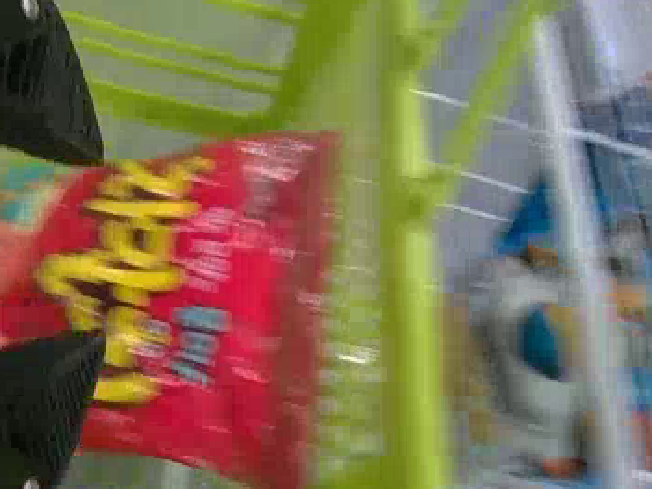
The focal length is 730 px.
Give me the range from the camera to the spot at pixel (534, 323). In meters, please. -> 0.484 meters.
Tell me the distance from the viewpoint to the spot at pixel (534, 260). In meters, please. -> 0.504 meters.
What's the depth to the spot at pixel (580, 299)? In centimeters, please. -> 28.2 centimeters.
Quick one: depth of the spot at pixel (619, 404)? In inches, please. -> 10.0 inches.
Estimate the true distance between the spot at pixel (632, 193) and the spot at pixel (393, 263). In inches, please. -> 9.6 inches.
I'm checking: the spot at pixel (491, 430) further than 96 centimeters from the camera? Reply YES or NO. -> NO.
